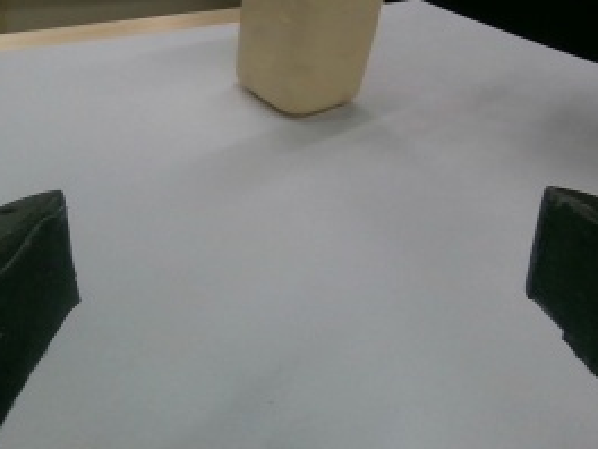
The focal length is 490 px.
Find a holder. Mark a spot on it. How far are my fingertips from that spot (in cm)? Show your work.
Where the fingertips would meet: pixel (293, 210), depth ≈ 11.4 cm
Holder: pixel (311, 26), depth ≈ 32.0 cm
Forward = object depth - fingertip depth = 32.0 - 11.4 = 20.6 cm
Right of the fingertips ≈ 2.9 cm
Down from the fingertips ≈ -10.6 cm
Distance = √(forward² + right² + down²) = √(20.6² + 2.9² + (-10.6)²) = 23.3 cm
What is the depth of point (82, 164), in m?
0.287
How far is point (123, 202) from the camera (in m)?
0.264
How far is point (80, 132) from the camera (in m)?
0.316
